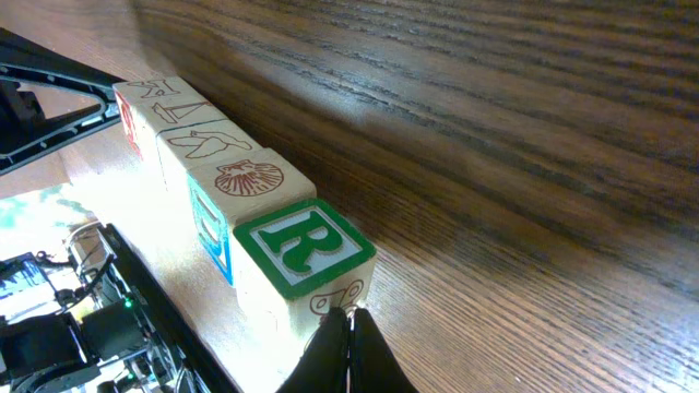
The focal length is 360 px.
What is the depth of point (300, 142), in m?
0.127
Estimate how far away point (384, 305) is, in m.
0.126
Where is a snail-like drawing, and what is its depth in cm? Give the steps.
Position in the image: (248, 179)
Edges: (217, 177), (283, 177)
Span in pixels = 283 - 217 = 66 px
Actual span: about 2.0 cm
Depth = focal length * actual span / span in pixels = 360 * 2.0 / 66 = 10.9 cm
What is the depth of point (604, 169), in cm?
6.4
